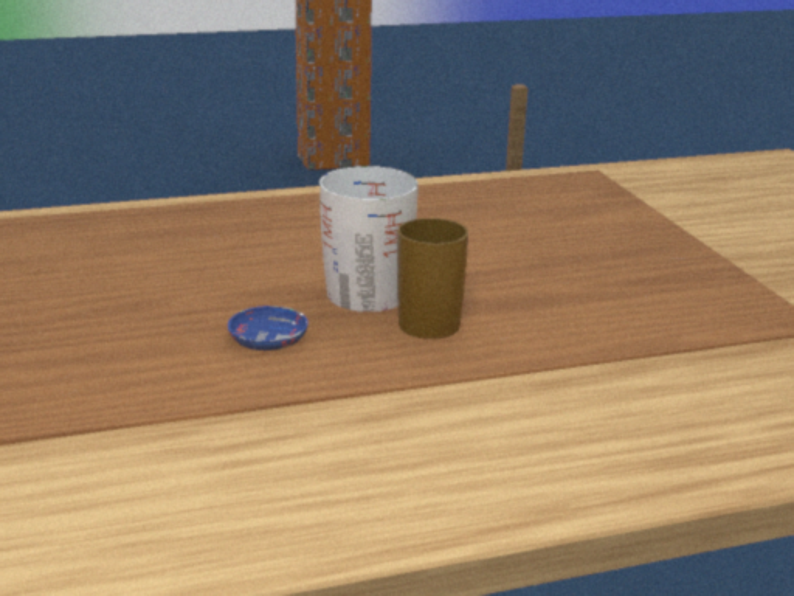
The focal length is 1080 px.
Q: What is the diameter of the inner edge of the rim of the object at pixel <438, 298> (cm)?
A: 5
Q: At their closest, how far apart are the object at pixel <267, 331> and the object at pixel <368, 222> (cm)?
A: 4
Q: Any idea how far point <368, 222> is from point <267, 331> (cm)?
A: 10
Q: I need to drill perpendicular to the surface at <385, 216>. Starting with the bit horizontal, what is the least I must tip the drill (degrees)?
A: 1
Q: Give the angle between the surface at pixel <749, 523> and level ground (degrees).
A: 90
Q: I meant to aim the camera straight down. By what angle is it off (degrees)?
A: 65
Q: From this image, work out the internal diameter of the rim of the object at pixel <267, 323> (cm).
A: 5
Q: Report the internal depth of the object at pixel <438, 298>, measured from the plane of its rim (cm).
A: 7
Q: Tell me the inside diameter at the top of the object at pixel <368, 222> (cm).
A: 7
